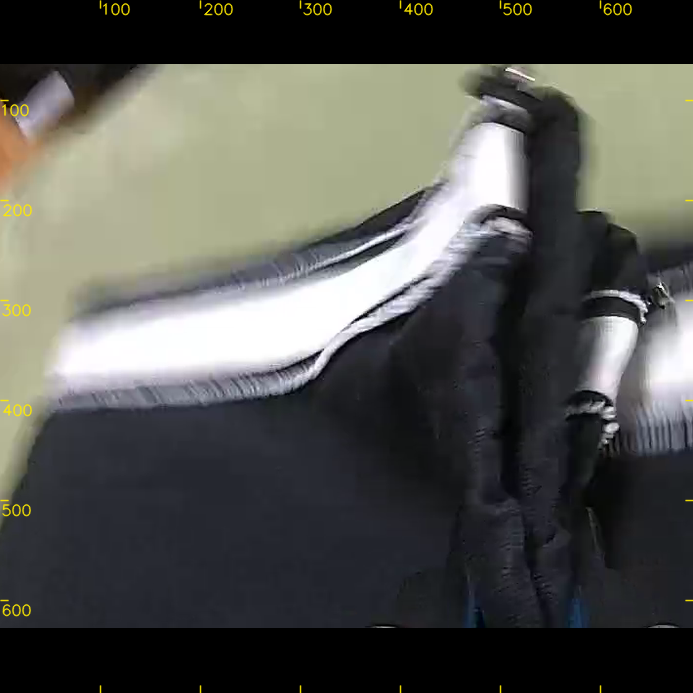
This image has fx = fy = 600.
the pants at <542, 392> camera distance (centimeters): 11.1
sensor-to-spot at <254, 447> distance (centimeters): 19.3
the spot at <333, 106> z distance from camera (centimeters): 39.0
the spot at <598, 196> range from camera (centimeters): 21.4
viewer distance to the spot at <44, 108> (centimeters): 88.2
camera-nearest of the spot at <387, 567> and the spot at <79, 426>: spot at <387, 567>
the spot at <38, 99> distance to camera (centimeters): 87.6
